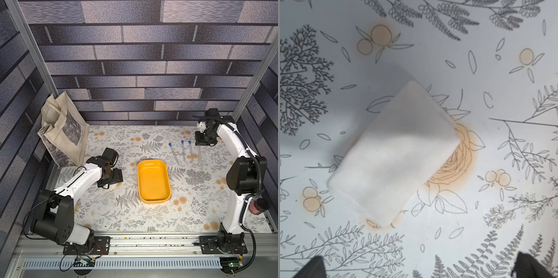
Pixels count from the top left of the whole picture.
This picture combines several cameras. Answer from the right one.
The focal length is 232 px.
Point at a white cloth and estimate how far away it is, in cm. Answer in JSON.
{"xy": [396, 158], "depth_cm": 14.3}
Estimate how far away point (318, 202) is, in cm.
15.0
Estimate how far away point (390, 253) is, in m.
0.166
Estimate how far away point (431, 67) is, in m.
0.140
